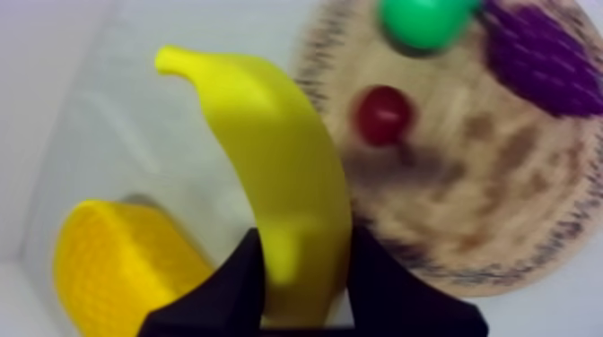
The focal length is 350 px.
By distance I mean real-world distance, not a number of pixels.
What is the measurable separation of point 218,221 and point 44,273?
0.468 metres

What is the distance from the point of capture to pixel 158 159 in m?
0.411

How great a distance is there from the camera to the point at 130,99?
16.59 inches

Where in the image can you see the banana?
[273, 152]

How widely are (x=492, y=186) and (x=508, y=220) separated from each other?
0.036 m

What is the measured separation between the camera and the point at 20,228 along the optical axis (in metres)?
0.560

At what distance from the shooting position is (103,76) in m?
0.438

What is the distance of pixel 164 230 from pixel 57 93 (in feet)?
1.097

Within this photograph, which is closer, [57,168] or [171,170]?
[171,170]

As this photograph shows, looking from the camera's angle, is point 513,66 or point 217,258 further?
point 217,258

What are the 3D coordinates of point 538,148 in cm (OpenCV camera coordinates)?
(22.4, -2.2, 27.1)

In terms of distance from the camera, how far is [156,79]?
0.404 m

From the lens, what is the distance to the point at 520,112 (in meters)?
0.275

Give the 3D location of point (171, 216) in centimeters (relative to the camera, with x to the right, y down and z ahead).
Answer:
(-16.1, 5.7, 41.0)

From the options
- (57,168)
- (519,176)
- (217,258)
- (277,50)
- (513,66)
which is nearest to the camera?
(513,66)

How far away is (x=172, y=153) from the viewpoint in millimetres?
403

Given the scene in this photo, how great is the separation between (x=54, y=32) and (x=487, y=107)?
0.553 metres

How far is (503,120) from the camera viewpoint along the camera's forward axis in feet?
0.925
